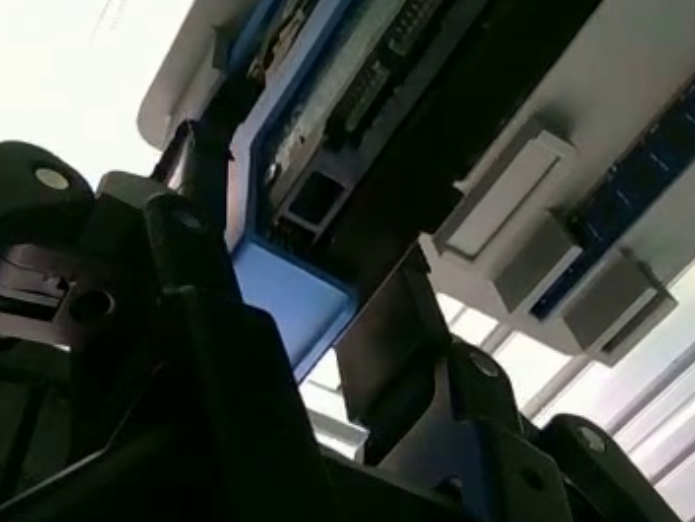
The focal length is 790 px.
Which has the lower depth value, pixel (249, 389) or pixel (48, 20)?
Comparing pixel (249, 389) and pixel (48, 20), the smaller distance from the camera belongs to pixel (249, 389).

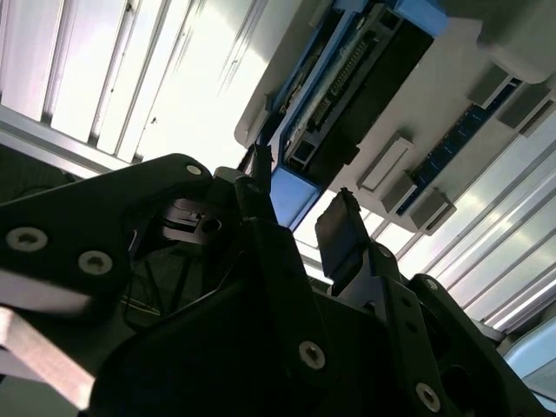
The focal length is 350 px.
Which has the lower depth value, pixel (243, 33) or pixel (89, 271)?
Comparing pixel (243, 33) and pixel (89, 271), the smaller distance from the camera belongs to pixel (89, 271).

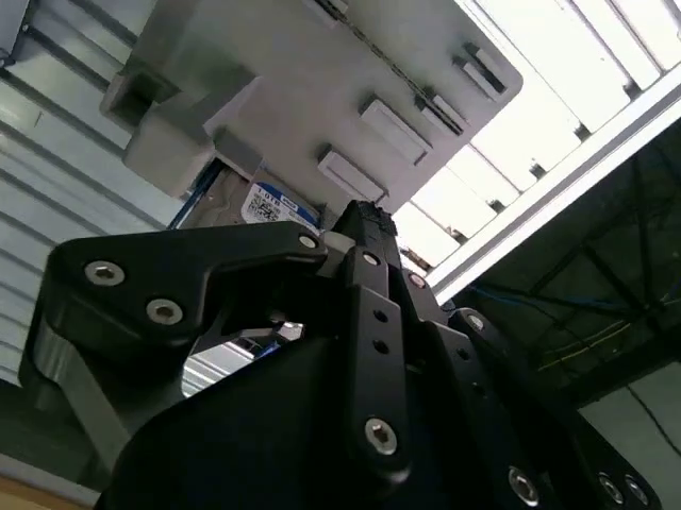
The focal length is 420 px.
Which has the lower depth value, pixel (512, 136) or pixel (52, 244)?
Comparing pixel (512, 136) and pixel (52, 244), the smaller distance from the camera belongs to pixel (512, 136).

